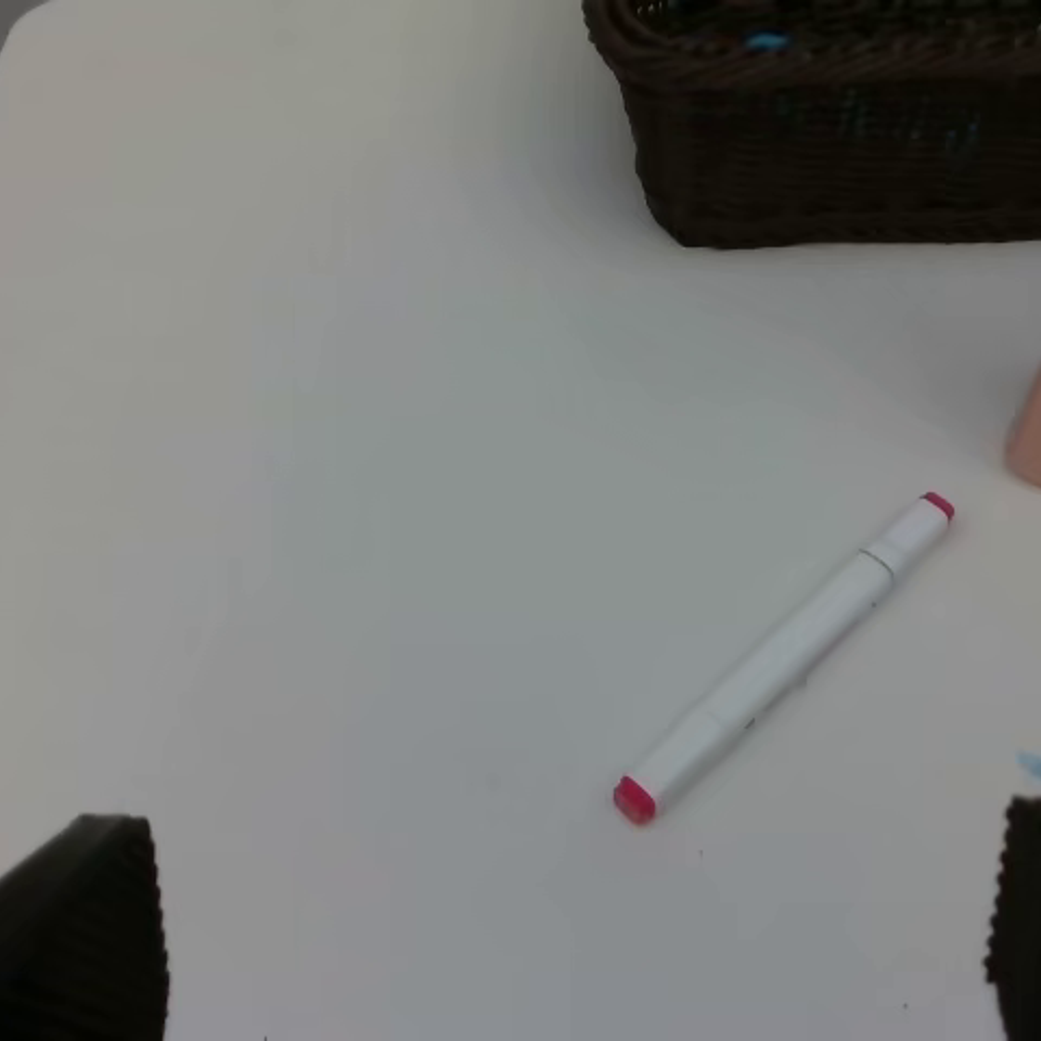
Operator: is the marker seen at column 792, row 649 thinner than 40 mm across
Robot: Yes
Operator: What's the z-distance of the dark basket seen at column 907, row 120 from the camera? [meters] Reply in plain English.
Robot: The dark basket seen at column 907, row 120 appears at a camera distance of 0.472 m.
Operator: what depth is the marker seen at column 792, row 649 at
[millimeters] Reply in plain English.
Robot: From the viewpoint of this photo, the marker seen at column 792, row 649 is 421 mm away.
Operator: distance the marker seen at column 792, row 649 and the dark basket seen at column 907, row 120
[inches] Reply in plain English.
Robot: distance from the marker seen at column 792, row 649 to the dark basket seen at column 907, row 120 is roughly 7.8 in
